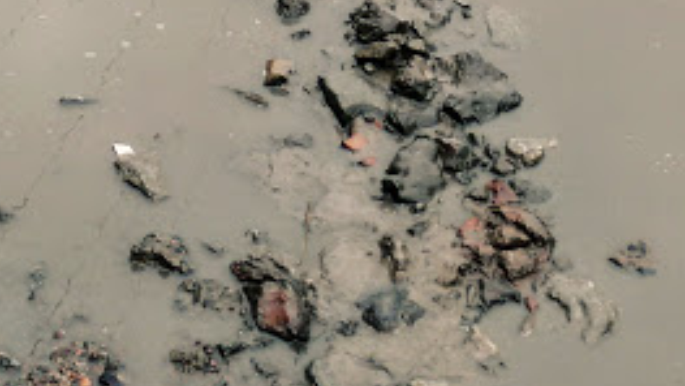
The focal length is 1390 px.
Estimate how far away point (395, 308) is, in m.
3.359
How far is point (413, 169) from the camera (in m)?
3.682
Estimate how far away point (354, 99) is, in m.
3.895
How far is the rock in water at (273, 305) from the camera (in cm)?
333.4
